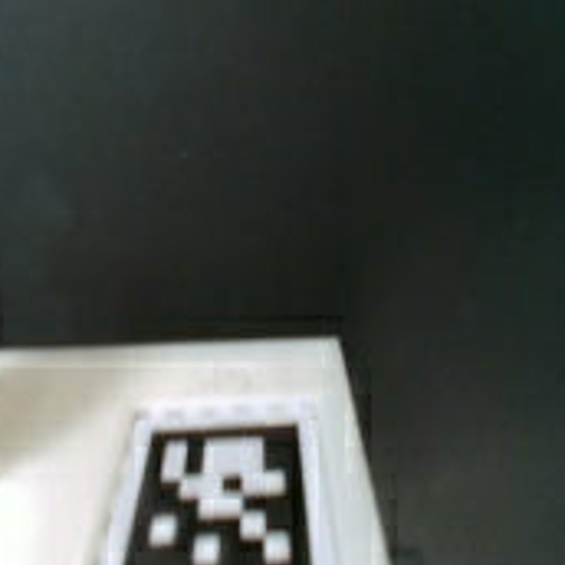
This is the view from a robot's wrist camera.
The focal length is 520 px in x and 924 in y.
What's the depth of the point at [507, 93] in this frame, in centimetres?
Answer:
10.1
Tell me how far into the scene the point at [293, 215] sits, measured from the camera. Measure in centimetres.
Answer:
10.2
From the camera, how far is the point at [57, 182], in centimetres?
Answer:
9.9
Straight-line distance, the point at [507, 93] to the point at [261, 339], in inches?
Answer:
2.1
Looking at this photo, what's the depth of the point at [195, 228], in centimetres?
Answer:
10.1
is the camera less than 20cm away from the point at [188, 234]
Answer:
yes
